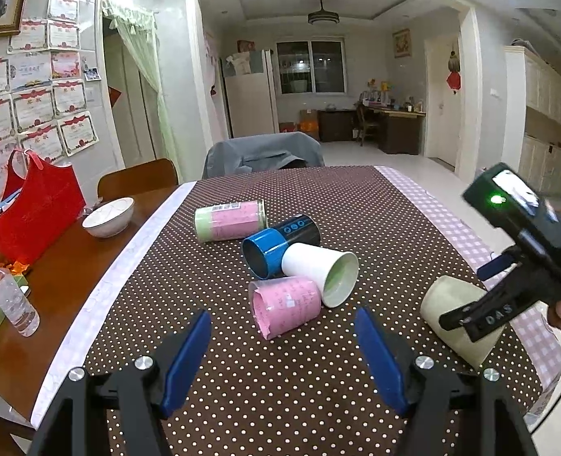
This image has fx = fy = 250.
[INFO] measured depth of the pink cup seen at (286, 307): 0.25 metres.
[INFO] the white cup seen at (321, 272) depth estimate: 0.29 metres.
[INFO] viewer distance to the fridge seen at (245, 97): 3.41 metres.
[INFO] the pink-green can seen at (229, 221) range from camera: 0.44 metres.
